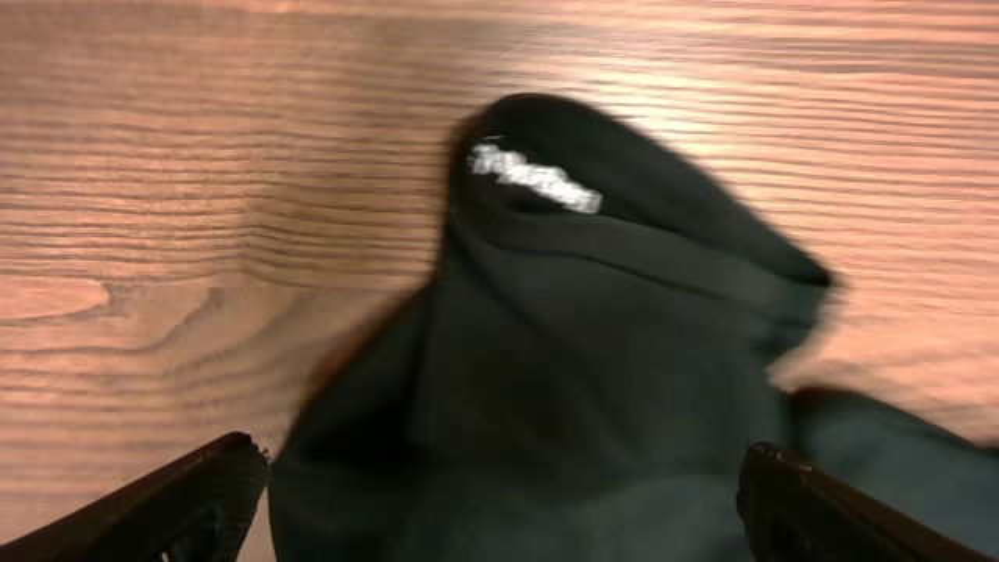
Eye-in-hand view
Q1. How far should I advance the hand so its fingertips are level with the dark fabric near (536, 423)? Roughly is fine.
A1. 74 mm

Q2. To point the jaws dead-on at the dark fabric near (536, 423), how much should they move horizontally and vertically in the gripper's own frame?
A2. right 13 mm, down 56 mm

